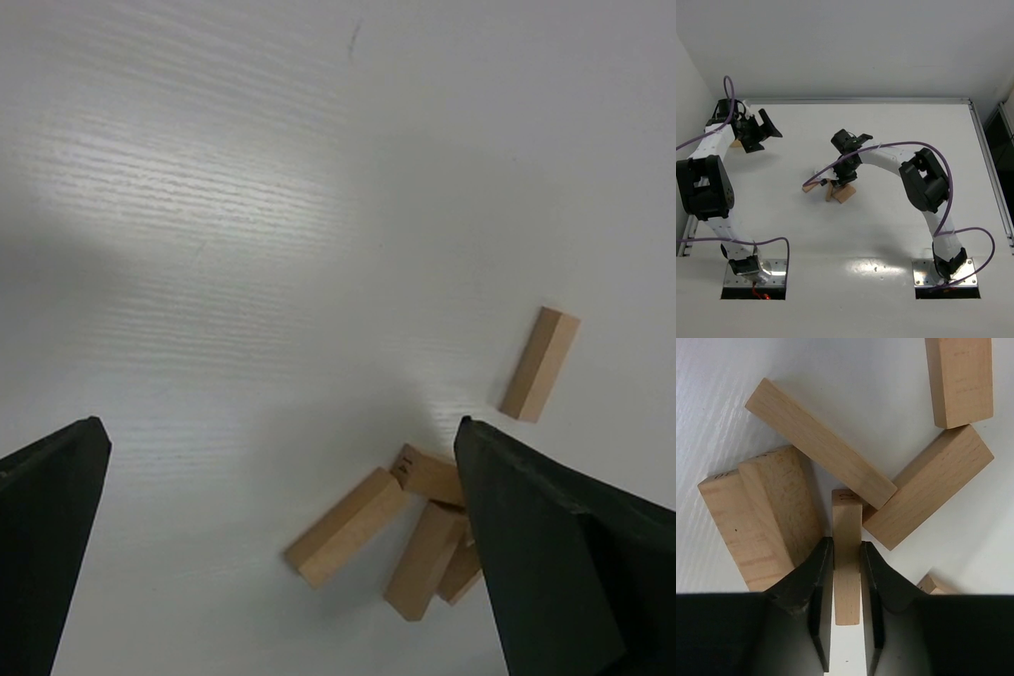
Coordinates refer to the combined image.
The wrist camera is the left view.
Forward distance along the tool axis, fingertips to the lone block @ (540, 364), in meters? 0.161
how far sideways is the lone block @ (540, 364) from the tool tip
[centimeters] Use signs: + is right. 15.9
